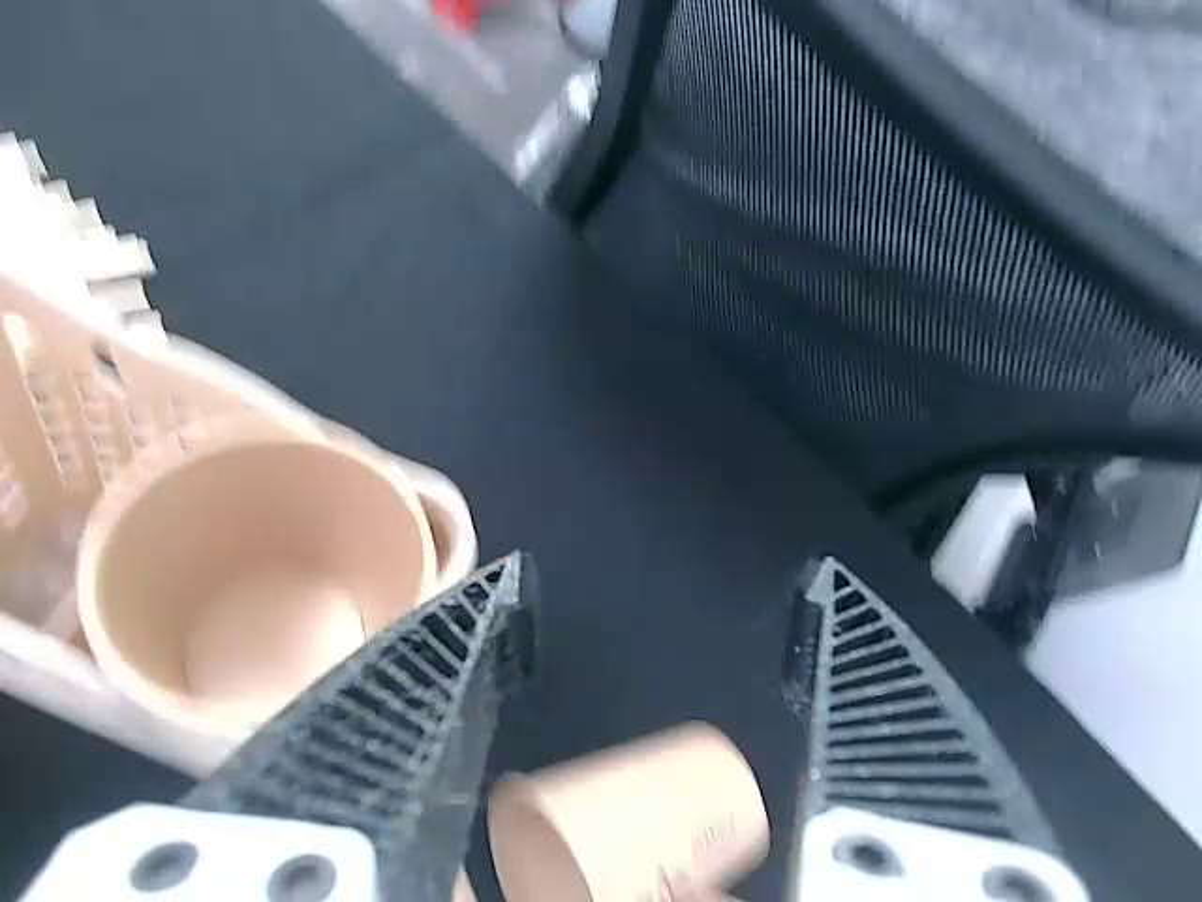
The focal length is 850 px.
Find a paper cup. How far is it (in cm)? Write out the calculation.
Location: (658, 818)
Opposite edges: (496, 869), (759, 791)
Size in the image = √((759 - 496)² + (869 - 791)²) = 274 px
Physical size ≈ 10.3 cm
Depth = focal length · physical size / size in the image = 850 · 10.3 / 274 = 32.0 cm
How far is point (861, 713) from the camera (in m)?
0.096
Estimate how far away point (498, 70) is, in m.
1.458
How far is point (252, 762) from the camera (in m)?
0.089
